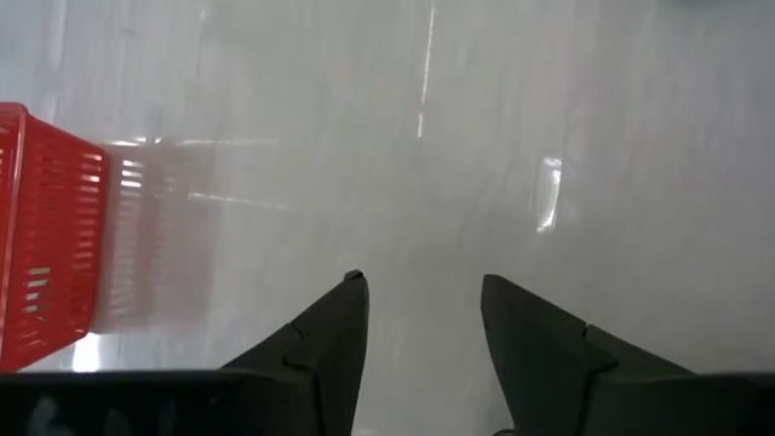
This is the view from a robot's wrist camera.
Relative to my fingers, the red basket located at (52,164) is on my left.
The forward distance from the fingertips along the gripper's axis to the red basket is 5.0 in.
